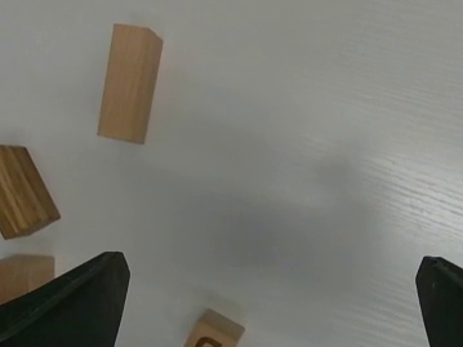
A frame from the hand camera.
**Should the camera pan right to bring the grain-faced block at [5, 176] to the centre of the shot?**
No.

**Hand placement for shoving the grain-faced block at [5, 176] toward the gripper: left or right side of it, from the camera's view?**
Left.

